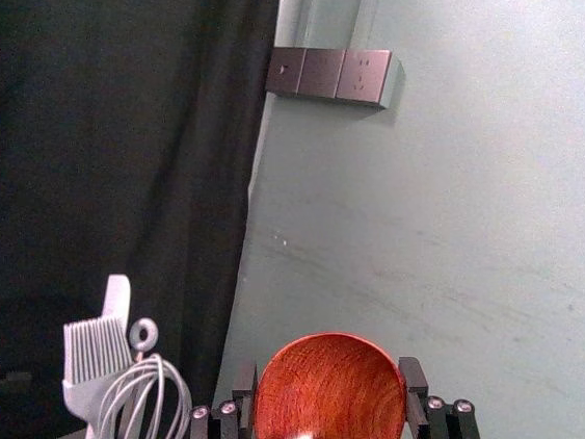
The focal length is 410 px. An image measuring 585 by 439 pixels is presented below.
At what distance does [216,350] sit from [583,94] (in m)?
0.816

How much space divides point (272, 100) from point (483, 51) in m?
0.409

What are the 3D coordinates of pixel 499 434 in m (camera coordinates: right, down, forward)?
(0.306, 0.318, 0.592)

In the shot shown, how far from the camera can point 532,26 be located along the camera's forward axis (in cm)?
56.7

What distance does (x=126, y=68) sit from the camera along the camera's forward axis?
0.710 metres

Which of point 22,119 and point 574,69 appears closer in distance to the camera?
point 574,69

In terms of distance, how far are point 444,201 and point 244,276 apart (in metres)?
0.462

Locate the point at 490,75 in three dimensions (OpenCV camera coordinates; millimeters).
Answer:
(295, -214, 602)

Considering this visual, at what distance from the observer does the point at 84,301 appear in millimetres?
789

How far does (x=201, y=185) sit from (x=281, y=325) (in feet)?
1.084

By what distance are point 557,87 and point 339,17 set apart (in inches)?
15.66

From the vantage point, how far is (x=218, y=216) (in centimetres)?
86.2

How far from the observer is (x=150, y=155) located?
779 millimetres

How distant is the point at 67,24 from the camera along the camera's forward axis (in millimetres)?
640

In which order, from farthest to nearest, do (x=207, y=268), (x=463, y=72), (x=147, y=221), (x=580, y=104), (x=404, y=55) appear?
(x=207, y=268), (x=147, y=221), (x=404, y=55), (x=463, y=72), (x=580, y=104)

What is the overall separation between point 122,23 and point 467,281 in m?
0.699

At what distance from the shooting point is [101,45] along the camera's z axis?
0.676m

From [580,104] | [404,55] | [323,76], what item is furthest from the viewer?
[323,76]

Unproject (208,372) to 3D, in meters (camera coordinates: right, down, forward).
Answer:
(-0.191, 0.348, 0.926)

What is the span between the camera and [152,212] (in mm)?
815

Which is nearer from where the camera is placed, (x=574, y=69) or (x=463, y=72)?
(x=574, y=69)

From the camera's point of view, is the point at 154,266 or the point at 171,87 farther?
the point at 154,266

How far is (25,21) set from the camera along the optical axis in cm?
60.8
